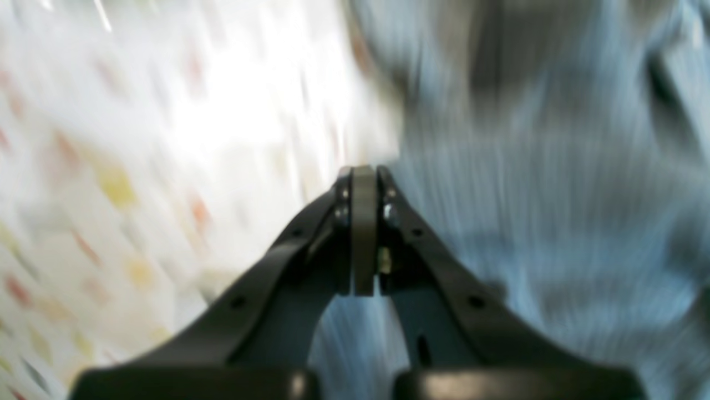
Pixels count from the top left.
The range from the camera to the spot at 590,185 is 14 centimetres.
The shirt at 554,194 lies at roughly 14 centimetres from the camera.
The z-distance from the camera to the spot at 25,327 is 13 centimetres.
